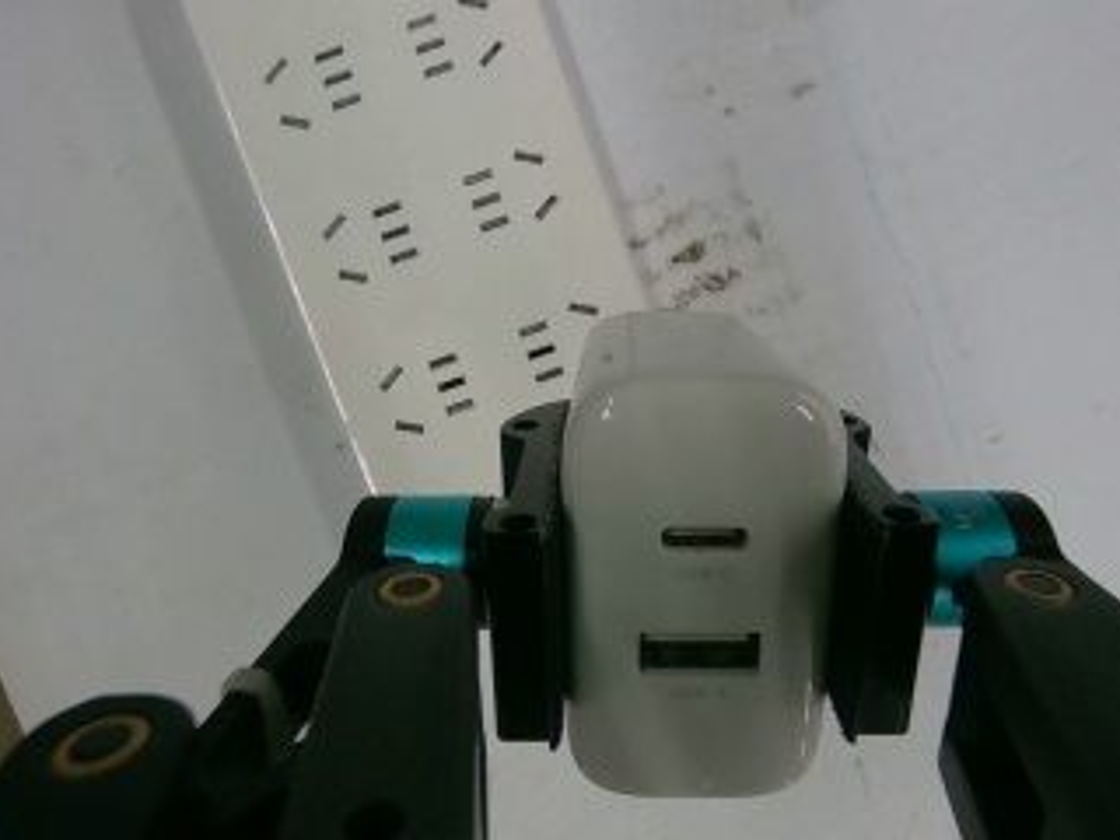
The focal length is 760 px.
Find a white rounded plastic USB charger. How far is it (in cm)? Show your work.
Location: (701, 579)
Edge pixels: (573, 547), (831, 566)
Apparent size = sqrt((831 - 573)^2 + (566 - 547)^2) = 259 px
True size: about 2.8 cm
Distance = focal length * true size / apparent size = 760 * 2.8 / 259 = 8.2 cm
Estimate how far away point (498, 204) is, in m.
0.199
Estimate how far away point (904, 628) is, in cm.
7.9
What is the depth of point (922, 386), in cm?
23.6
